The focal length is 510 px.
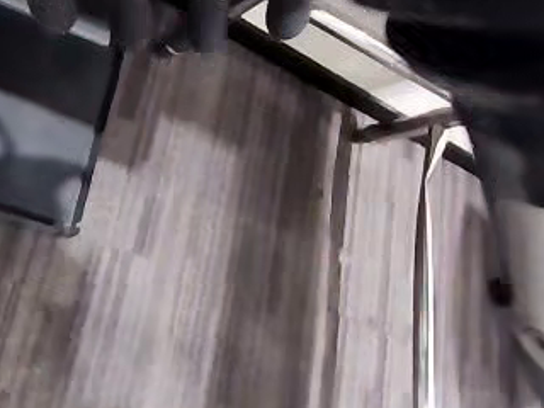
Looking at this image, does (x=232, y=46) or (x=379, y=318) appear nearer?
(x=232, y=46)

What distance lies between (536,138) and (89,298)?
2.053 ft

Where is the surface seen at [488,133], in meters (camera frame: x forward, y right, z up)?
(0.086, 0.033, 0.011)

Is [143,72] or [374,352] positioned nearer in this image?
[143,72]

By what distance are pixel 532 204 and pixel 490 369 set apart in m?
1.18

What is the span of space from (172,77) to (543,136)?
73.6 cm

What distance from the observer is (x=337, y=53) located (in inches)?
35.58

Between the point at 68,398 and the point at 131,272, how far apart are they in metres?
0.17

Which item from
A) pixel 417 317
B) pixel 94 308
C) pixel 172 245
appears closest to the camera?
pixel 94 308

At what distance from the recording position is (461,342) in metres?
1.12

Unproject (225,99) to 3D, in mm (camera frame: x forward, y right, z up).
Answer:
(828, -74, 170)

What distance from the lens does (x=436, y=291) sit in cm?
109.9

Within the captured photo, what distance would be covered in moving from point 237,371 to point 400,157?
22.12 inches

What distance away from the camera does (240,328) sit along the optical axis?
0.78m

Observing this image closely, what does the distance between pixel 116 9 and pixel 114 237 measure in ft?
1.83

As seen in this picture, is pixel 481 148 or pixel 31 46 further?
pixel 31 46

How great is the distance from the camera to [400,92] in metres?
0.99

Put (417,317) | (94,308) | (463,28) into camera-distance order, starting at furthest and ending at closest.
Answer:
(417,317)
(94,308)
(463,28)

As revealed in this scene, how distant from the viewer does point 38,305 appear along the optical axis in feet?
1.94

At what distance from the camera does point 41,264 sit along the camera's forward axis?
0.60 metres

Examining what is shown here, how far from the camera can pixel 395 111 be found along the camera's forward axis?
3.429 feet

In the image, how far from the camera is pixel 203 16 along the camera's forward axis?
0.478 feet

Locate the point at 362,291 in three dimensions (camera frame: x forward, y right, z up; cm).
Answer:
(95.7, 15.4, -15.0)
